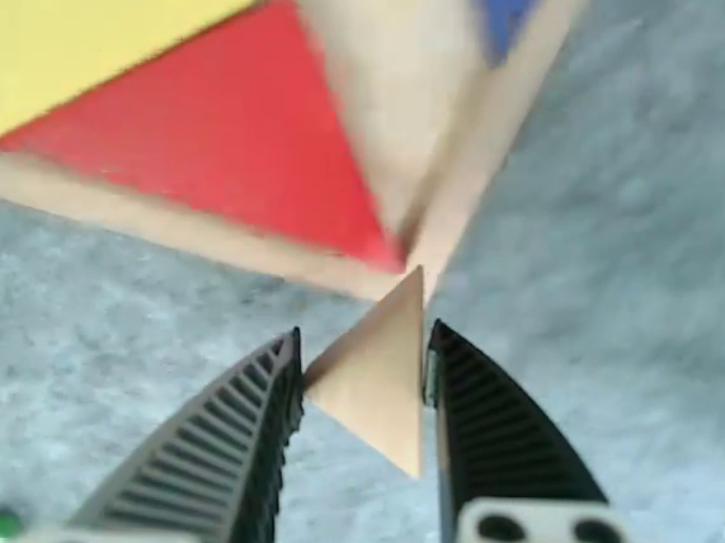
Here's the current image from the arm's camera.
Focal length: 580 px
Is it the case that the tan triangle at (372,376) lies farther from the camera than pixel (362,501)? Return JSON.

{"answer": false}

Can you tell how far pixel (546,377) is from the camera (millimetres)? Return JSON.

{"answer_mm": 185}

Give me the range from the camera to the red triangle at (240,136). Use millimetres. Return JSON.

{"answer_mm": 121}

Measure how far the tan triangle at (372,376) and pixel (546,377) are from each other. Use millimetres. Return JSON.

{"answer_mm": 91}

